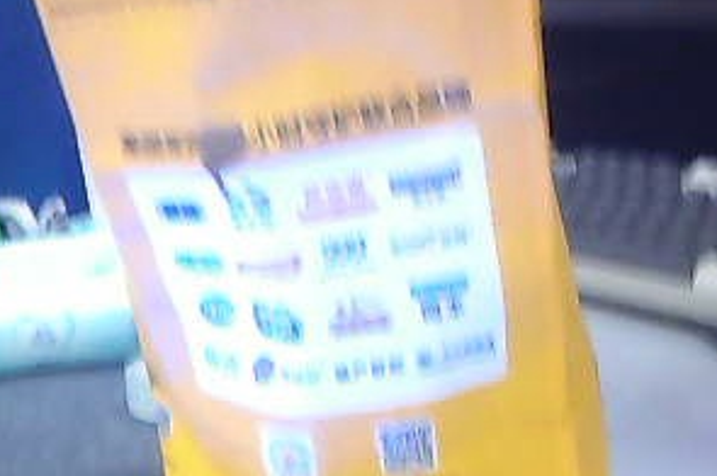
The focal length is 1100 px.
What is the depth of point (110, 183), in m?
0.365
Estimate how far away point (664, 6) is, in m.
0.604
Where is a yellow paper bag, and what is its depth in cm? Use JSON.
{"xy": [295, 47], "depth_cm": 32.2}
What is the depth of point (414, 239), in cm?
34.4
